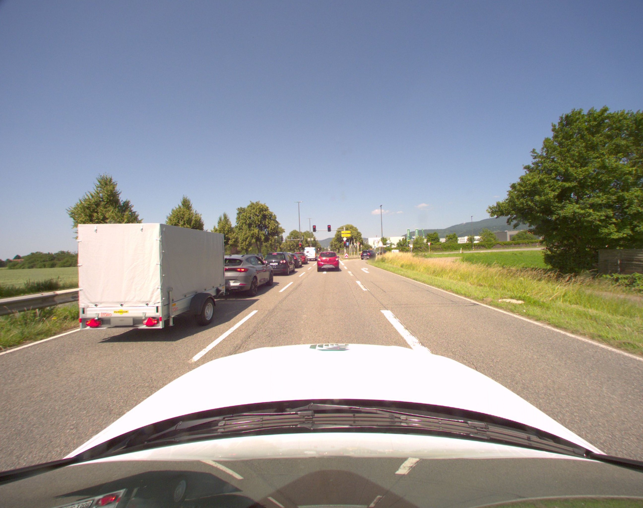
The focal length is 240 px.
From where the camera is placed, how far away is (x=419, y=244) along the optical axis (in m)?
77.9

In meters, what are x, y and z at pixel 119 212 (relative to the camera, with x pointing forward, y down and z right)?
(24.32, -3.96, -20.84)

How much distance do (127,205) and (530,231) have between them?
115 ft

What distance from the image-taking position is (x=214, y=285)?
6.05 meters

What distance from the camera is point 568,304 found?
648 centimetres

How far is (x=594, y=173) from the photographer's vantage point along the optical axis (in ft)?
37.0

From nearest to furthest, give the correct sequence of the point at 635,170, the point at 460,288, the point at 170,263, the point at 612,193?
the point at 170,263 → the point at 460,288 → the point at 612,193 → the point at 635,170

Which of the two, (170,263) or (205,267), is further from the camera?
(205,267)

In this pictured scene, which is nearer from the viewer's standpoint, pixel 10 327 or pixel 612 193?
pixel 10 327

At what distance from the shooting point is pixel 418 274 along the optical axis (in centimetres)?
1485

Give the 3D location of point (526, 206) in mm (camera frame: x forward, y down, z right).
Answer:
(12876, -2465, 10740)

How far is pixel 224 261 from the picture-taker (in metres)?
6.60

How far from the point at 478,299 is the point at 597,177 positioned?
10.5m

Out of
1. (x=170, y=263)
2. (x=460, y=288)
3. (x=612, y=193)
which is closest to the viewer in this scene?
(x=170, y=263)

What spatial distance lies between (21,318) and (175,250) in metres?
3.95

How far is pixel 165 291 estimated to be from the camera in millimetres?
4169

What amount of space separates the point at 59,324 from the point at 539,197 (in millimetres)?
18591

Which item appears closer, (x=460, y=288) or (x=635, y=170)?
(x=460, y=288)

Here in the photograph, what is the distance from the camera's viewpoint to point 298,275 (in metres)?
15.7

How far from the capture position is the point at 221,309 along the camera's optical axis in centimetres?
655

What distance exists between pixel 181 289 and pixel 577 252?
19.8 meters

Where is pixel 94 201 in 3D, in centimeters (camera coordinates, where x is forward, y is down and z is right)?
(2241, -472, -2158)

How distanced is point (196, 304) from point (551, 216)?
16.4 meters
